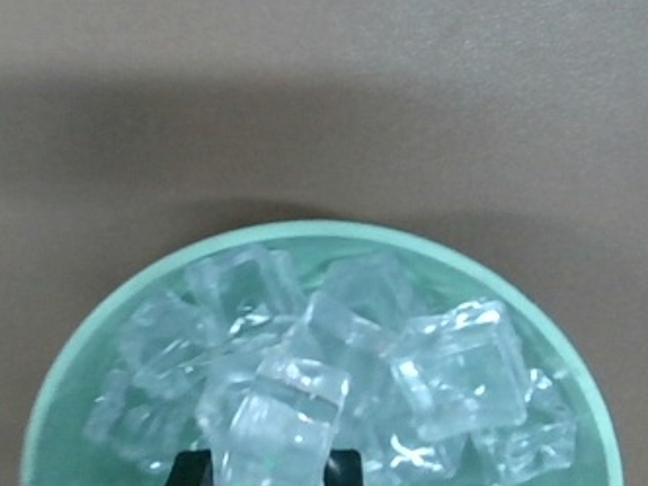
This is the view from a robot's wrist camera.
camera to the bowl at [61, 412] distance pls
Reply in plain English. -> The distance between the lens and the bowl at [61, 412] is 178 millimeters.
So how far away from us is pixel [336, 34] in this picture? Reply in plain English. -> From the lens, pixel [336, 34] is about 200 millimeters away.
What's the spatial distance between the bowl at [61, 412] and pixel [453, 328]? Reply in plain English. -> From the bowl at [61, 412] to pixel [453, 328] it is 94 millimeters.
